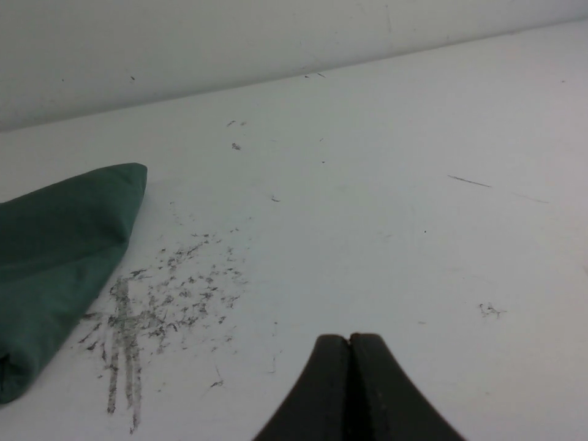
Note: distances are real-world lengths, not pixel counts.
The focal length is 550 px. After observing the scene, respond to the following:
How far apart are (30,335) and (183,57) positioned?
19.90 inches

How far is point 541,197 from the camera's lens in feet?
1.378

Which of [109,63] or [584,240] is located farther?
[109,63]

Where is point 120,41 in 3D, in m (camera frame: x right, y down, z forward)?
(-0.223, -0.230, 0.742)

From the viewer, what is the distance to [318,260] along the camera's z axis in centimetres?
40.5

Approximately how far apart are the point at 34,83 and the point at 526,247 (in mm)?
665

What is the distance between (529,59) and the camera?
26.03 inches

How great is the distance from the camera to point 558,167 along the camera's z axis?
449 millimetres

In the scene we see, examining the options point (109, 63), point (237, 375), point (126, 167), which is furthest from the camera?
point (109, 63)

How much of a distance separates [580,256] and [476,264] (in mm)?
67

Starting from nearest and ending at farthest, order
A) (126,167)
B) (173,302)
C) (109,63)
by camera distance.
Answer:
(173,302) → (126,167) → (109,63)

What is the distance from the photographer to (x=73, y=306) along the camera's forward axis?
1.242 ft

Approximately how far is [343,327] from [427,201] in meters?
0.152

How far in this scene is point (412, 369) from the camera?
30.6 centimetres

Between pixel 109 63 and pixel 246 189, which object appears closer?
pixel 246 189

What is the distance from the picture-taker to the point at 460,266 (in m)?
0.371

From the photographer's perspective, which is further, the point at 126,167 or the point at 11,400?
the point at 126,167

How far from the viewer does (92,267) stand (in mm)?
415

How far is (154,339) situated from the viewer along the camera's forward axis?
368 mm

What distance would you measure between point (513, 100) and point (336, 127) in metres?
0.188

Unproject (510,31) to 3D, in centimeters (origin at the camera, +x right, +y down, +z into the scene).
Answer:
(30.2, -26.4, 76.6)

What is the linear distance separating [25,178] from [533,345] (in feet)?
1.778

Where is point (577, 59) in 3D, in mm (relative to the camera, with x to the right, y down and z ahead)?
(331, -189, 634)
